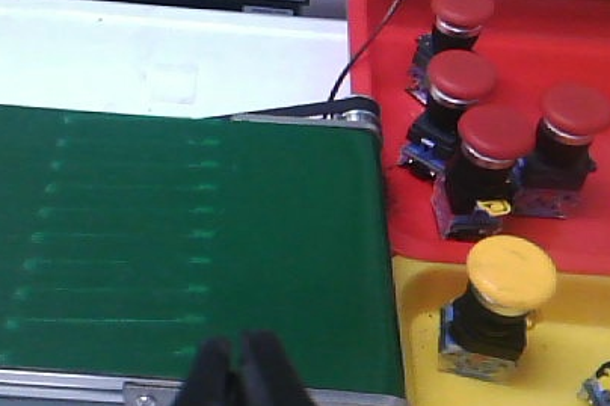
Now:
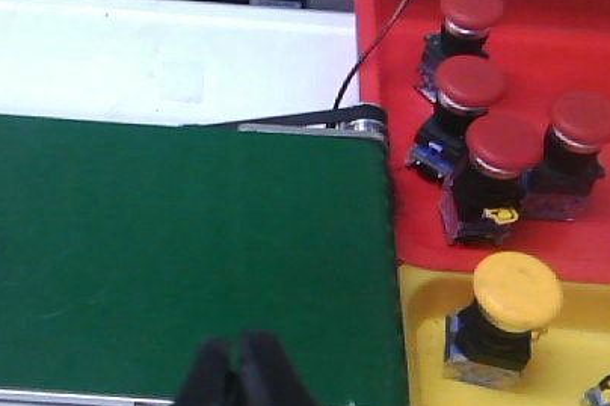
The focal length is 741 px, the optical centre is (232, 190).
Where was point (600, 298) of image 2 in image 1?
[595, 289]
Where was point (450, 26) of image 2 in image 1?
[441, 25]
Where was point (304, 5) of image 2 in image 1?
[296, 12]
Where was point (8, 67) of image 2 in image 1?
[0, 67]
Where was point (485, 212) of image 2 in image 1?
[478, 204]
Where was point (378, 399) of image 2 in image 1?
[372, 378]
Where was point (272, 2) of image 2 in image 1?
[265, 9]
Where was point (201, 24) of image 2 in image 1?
[194, 29]
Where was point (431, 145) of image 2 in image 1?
[423, 141]
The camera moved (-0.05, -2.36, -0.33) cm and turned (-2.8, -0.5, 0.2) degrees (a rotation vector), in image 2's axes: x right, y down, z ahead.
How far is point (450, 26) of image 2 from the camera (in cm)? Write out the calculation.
Same point in image 1: (441, 25)
Lens distortion: small
With the camera's turn undone = (441, 25) rotated by (2.8, 0.5, -0.2) degrees = (450, -15)
Disparity in y = -15 - 26 = -41 px
Pixels from centre = -15 - 190 = -205 px
Depth = (focal length * move down - pixels from centre * move ahead) / disparity = (741 * (-2.36) - (-205) * (-0.33)) / (-41) = (-1748.76 - 67.65) / (-41) = -1816.41 / (-41) = 44.3 cm
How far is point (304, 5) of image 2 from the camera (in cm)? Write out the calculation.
Same point in image 1: (296, 12)
Lens distortion: small
With the camera's turn undone = (296, 12) rotated by (2.8, 0.5, -0.2) degrees = (303, -27)
Disparity in y = -27 - 5 = -32 px
Pixels from centre = -27 - 190 = -217 px
Depth = (focal length * move down - pixels from centre * move ahead) / disparity = (741 * (-2.36) - (-217) * (-0.33)) / (-32) = (-1748.76 - 71.61) / (-32) = -1820.37 / (-32) = 56.9 cm
